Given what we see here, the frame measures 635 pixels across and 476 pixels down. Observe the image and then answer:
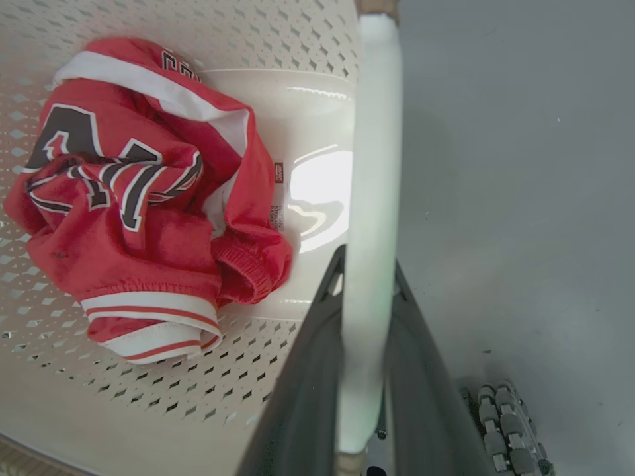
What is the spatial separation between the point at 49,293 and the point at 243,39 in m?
0.221

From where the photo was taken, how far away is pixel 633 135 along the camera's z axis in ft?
1.075

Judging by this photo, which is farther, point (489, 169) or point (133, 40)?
point (489, 169)

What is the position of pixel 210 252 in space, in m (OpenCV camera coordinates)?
(-0.074, 0.010, 0.236)

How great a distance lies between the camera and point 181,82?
215 millimetres

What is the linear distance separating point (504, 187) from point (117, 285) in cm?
40.9

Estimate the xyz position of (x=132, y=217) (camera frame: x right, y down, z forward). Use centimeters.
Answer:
(-10.8, -1.2, 20.4)

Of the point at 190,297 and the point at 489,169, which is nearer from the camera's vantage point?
the point at 190,297

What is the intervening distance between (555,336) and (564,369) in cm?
5.3

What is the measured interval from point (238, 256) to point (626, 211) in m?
0.439

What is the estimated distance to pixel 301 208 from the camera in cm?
27.7

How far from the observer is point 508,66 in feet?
1.189

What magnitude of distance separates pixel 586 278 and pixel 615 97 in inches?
8.60

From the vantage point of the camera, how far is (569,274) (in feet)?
1.241

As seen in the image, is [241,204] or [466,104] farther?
[466,104]

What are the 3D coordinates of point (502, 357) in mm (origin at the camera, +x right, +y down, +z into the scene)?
(260, 171, 435)

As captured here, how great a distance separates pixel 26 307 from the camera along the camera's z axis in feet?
0.783

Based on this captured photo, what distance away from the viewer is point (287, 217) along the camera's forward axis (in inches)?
11.04

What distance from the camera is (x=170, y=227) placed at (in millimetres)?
221

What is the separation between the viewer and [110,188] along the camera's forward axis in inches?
7.94

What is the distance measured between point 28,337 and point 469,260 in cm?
43.7
